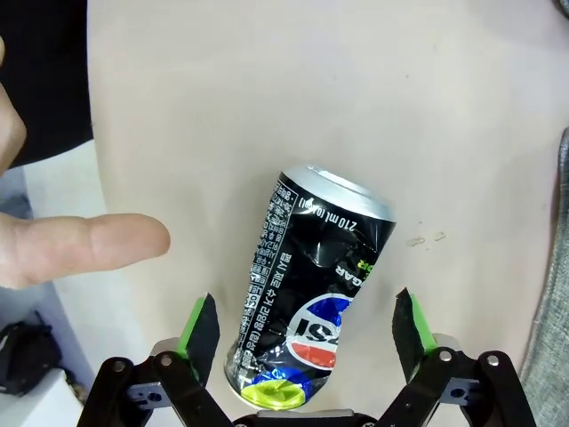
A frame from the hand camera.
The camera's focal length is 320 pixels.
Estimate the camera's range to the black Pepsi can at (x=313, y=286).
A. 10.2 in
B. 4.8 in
B
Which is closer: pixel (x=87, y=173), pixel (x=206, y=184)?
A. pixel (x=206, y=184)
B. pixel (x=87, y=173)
A
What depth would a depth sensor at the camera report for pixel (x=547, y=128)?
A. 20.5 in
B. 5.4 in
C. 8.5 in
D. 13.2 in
B
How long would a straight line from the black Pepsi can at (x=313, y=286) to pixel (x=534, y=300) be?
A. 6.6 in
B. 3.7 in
A
